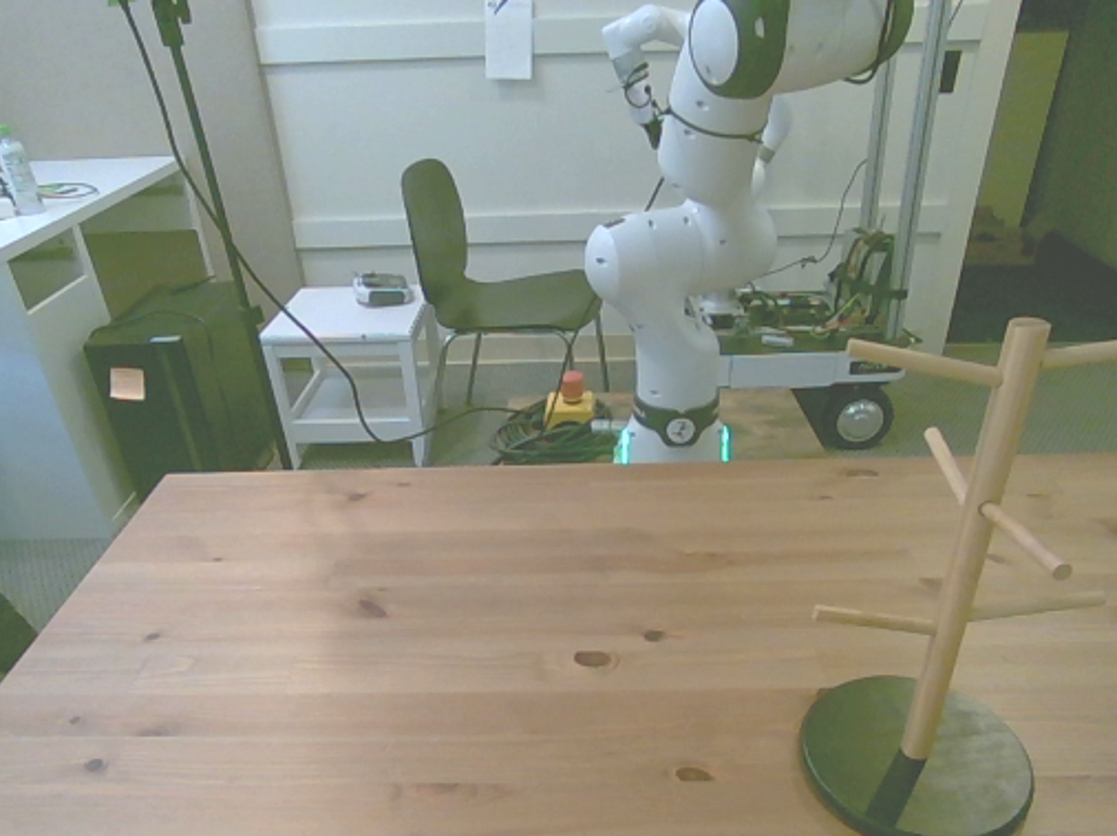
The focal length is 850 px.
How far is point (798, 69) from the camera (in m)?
0.757
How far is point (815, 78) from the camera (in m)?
0.777
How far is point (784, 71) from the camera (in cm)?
75.3
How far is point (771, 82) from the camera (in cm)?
76.0
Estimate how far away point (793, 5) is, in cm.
72.2
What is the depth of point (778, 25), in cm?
71.9
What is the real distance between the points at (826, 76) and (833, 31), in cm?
4.2
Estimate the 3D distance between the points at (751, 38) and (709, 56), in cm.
4.2
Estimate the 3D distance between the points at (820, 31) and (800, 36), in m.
0.020
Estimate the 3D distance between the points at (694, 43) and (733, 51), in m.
0.051
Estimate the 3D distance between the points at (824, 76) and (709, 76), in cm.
10.7
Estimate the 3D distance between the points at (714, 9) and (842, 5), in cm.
11.2
